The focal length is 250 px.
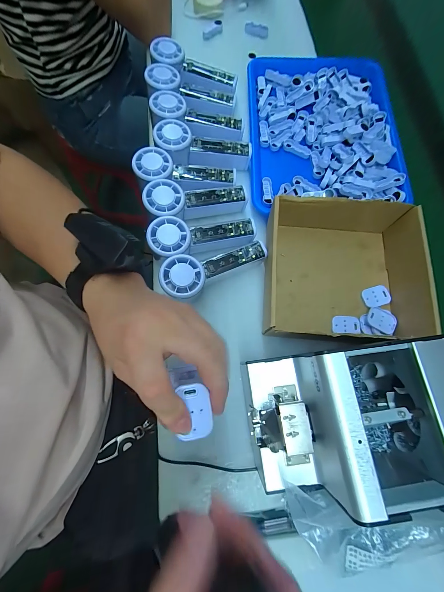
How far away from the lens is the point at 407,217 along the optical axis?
1.136ft

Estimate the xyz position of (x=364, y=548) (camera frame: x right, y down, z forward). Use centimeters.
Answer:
(13.5, 23.9, 23.3)

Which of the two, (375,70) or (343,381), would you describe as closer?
(343,381)

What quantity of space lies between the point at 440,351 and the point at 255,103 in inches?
19.41

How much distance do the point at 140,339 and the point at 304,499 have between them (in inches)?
8.75

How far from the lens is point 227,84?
43.7 centimetres

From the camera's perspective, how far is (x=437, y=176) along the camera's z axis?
1333mm

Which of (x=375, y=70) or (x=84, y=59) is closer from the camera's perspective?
(x=375, y=70)

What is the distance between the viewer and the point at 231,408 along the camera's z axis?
13.33 inches

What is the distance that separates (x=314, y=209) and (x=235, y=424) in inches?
12.61

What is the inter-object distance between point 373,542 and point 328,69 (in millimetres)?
700

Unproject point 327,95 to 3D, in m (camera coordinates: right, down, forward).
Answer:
(0.192, -0.365, 0.446)

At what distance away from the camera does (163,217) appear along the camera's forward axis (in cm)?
32.9

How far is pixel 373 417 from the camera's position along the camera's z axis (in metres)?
0.210

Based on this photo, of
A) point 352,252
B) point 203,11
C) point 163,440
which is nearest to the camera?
point 163,440

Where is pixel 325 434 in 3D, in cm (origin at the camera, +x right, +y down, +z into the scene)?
(10.3, 13.8, 24.4)

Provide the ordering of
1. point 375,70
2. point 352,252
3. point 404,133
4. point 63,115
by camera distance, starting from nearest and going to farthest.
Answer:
point 352,252 < point 375,70 < point 63,115 < point 404,133

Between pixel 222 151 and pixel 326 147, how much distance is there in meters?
0.184

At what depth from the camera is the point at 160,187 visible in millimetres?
341

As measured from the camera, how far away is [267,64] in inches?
18.21

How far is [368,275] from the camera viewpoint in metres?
0.371

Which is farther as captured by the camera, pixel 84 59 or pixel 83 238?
pixel 84 59

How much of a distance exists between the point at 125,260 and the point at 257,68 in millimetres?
491
